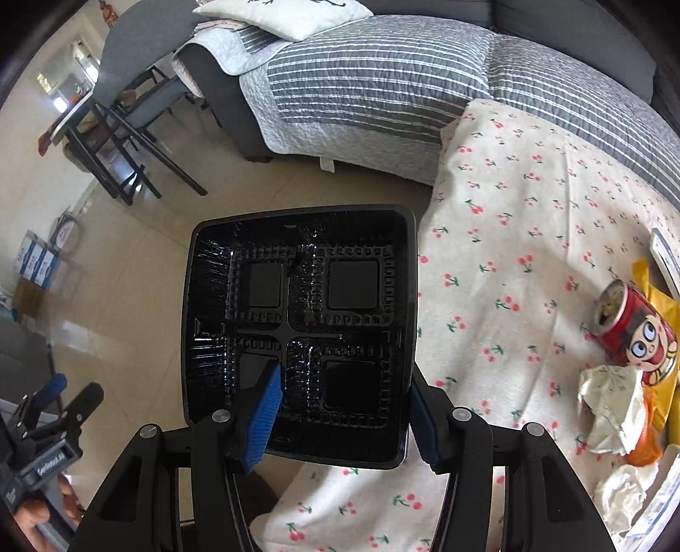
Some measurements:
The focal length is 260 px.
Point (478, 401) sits 14.4 cm from the camera.
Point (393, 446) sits 9.7 cm from the camera.
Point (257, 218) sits 12.1 cm from the camera.
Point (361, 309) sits 12.3 cm from the camera.
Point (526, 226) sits 17.8 cm from the camera.
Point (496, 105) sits 23.8 cm from the camera.
